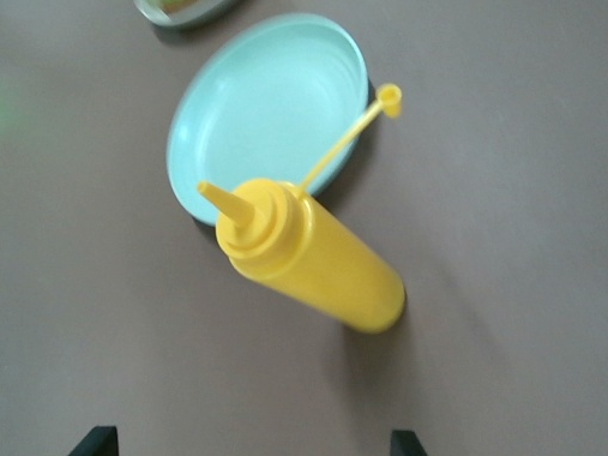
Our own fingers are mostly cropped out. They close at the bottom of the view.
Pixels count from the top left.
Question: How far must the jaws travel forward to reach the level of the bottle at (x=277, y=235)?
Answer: Still 0.035m.

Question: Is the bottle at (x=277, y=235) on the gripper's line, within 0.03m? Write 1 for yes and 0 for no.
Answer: 0

